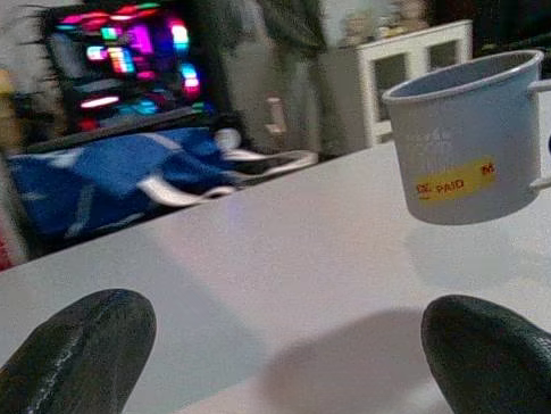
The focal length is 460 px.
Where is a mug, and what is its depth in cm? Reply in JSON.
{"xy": [467, 137], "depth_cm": 25.6}
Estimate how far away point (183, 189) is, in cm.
82.6
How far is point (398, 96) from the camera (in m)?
0.294
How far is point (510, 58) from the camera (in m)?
0.272
